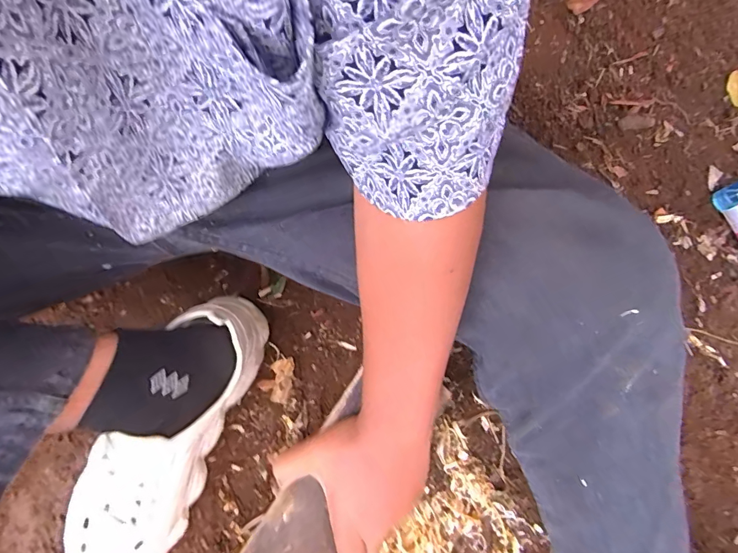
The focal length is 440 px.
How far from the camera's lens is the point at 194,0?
0.173 metres

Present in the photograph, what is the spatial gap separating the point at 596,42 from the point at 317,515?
73.8 centimetres

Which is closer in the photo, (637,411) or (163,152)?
(163,152)

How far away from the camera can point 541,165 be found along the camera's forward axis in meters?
0.314

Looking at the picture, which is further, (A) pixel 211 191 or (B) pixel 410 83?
(A) pixel 211 191

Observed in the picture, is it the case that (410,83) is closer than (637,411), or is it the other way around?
(410,83)

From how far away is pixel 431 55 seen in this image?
0.587 feet

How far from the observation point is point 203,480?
49.2cm

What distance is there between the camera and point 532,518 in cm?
50.4

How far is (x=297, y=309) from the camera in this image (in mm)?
549

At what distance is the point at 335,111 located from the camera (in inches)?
8.18

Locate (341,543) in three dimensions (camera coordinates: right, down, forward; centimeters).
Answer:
(-2.2, 22.7, 38.0)

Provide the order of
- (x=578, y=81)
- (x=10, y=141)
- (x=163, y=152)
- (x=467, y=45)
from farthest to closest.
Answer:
1. (x=578, y=81)
2. (x=163, y=152)
3. (x=10, y=141)
4. (x=467, y=45)

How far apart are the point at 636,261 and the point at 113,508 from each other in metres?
0.493

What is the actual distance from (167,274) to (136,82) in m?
0.371

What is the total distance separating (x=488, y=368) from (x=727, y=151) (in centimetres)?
63.2

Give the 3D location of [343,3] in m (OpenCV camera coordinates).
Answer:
(-0.009, -0.103, 0.168)

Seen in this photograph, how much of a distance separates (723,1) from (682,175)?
338mm

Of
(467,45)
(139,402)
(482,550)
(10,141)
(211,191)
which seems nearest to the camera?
(467,45)

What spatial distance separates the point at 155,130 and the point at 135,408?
264mm

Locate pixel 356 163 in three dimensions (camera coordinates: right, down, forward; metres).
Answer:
(-0.006, -0.061, 0.244)

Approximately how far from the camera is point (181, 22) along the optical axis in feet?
0.616

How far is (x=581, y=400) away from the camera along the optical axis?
0.320 m
